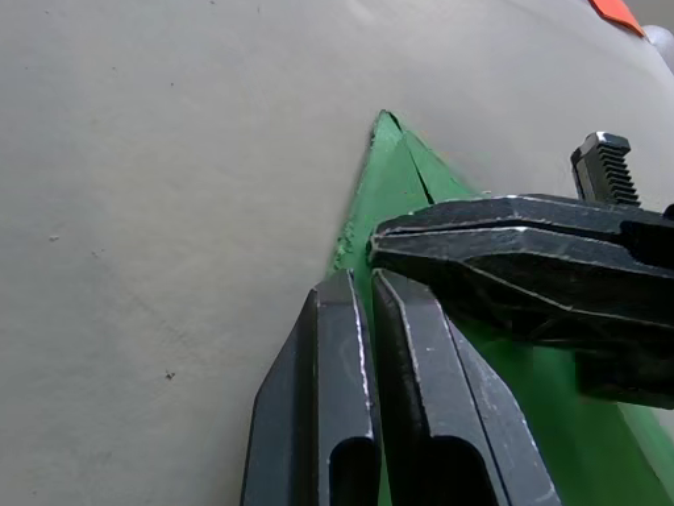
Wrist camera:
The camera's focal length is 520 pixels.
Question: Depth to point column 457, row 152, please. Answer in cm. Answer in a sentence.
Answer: Point column 457, row 152 appears at a camera distance of 17.2 centimetres.

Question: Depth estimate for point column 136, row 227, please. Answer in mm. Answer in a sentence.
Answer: From where the picture was taken, point column 136, row 227 is about 92 millimetres away.

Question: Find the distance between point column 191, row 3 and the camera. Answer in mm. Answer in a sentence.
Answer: From the lens, point column 191, row 3 is about 129 millimetres away.

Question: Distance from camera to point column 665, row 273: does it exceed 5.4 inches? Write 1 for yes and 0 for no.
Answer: 0

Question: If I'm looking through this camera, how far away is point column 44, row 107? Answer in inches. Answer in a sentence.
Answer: The camera sees point column 44, row 107 at a depth of 3.6 inches.

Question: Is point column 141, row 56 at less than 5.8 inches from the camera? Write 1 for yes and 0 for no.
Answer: 1

